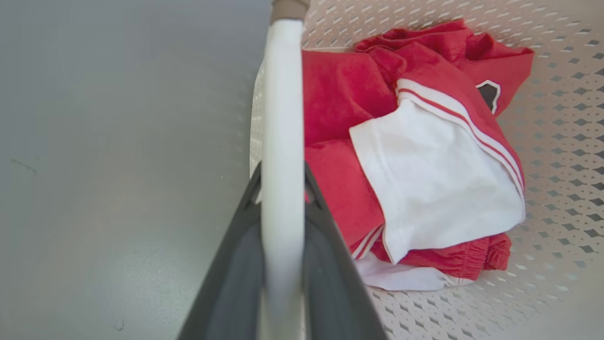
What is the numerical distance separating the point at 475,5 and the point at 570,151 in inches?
5.60

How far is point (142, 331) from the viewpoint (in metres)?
0.23

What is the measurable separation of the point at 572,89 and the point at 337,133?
0.632 ft

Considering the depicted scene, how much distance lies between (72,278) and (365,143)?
24.4 centimetres

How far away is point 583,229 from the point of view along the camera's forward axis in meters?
0.23

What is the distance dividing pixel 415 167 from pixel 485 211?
71mm

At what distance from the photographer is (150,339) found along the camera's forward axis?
226 mm

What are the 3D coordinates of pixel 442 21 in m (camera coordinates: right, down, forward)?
(0.100, -0.107, 0.206)

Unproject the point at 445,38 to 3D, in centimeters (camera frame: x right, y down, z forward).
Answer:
(9.8, -9.0, 19.8)

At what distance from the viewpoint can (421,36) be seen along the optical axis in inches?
7.88

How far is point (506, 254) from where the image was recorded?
239mm

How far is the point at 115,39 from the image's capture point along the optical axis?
0.20 meters

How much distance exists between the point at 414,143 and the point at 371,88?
4.3 cm

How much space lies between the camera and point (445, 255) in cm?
22.9

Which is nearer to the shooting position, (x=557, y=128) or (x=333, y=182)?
(x=333, y=182)

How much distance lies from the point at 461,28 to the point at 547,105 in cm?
10.6

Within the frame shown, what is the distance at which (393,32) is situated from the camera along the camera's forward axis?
20.5 cm

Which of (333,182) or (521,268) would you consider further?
(521,268)

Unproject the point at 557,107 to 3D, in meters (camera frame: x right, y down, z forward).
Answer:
(0.203, -0.050, 0.236)

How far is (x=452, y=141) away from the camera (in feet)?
0.61
